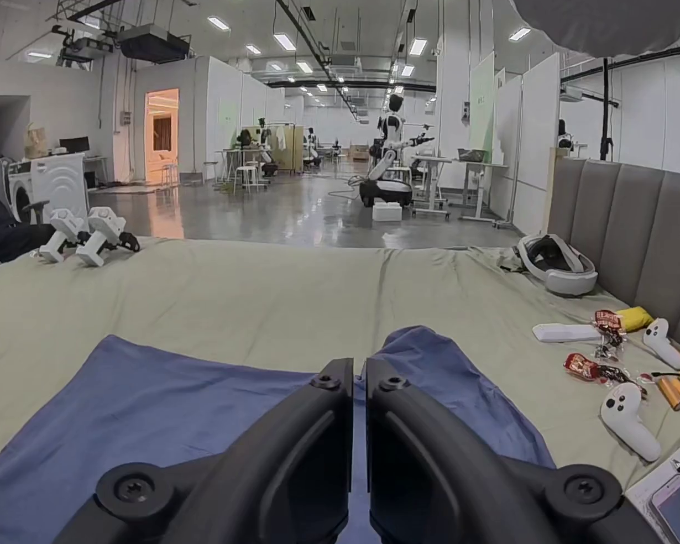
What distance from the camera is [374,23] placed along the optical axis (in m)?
5.93

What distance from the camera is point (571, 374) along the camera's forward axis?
0.42 metres

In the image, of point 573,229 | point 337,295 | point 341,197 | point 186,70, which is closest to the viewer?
point 337,295

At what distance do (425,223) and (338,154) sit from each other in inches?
152.22

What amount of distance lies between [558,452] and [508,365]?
0.618 feet

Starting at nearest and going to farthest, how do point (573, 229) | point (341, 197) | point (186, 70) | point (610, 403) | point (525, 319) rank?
point (610, 403) < point (525, 319) < point (573, 229) < point (341, 197) < point (186, 70)

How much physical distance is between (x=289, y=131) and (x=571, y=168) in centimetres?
670.2

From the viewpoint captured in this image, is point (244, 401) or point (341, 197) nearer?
point (244, 401)

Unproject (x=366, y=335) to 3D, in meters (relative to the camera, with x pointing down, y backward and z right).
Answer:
(0.116, -0.562, 0.047)

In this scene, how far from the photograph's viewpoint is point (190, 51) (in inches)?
224.65

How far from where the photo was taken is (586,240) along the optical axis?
2.415 feet

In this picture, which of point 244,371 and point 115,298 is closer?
point 244,371

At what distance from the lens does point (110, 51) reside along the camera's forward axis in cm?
483.1

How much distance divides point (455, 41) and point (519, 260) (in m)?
6.01

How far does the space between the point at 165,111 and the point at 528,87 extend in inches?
293.68

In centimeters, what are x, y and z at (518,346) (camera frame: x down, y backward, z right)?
(14.5, -50.8, 32.3)

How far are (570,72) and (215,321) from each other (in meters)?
10.55

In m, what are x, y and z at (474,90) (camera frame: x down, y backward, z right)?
(-2.584, -3.749, 1.933)

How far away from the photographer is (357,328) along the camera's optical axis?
584 millimetres

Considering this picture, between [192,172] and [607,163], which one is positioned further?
[192,172]

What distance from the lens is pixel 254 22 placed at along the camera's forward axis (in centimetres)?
569.5

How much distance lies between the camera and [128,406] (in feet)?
1.16

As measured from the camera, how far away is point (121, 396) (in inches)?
14.38
